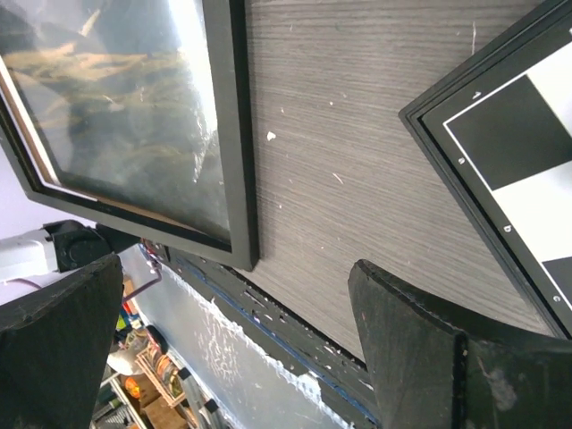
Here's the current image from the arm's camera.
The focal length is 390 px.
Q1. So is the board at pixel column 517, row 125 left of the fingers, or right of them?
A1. Right.

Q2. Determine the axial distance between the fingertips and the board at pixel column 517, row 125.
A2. 38 millimetres.

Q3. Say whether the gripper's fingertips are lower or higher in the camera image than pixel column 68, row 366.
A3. Higher.

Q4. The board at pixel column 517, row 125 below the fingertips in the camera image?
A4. No.

